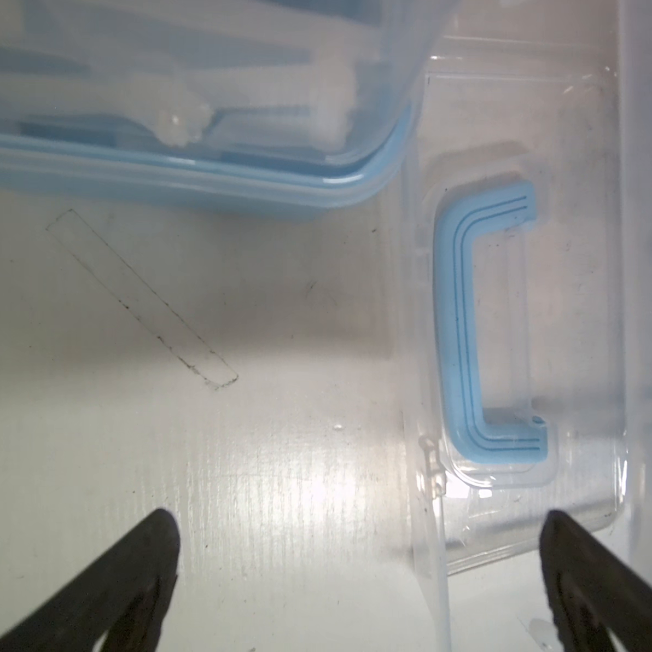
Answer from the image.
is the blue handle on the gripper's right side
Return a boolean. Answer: true
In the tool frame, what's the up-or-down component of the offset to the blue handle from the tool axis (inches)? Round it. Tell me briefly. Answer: Around 2 inches up, I think.
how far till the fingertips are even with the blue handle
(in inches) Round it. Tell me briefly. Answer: 5 inches.
